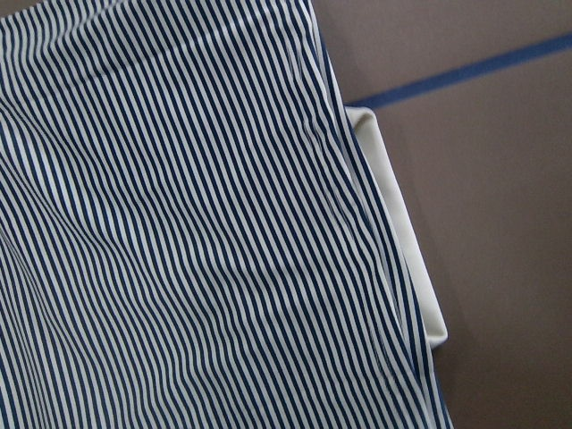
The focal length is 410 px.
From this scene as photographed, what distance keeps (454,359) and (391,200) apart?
11.4 centimetres

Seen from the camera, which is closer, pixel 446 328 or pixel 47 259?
pixel 446 328

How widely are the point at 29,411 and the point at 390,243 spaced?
0.955 feet

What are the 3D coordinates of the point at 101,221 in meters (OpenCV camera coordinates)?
(-0.131, 0.006, 0.293)

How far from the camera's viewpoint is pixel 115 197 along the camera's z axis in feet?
0.965

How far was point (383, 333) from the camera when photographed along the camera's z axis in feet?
0.880

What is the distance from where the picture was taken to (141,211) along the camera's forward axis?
11.51 inches

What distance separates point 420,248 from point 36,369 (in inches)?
11.49

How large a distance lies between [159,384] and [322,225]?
0.530 ft

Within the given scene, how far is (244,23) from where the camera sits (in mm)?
280

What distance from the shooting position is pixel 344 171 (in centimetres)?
27.1

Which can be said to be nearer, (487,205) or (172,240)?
(487,205)

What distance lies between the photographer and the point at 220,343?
0.285m

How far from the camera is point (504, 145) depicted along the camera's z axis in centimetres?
26.6

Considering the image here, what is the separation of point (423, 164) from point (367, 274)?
8.1cm

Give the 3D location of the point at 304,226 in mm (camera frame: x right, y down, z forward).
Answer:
(12, 9, 278)

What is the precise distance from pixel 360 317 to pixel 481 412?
0.333 feet

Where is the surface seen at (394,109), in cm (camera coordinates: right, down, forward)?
(7.1, -6.9, 27.5)

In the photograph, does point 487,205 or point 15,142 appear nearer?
point 487,205

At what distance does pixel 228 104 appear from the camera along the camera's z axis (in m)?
0.284

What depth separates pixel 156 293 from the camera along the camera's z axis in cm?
28.9
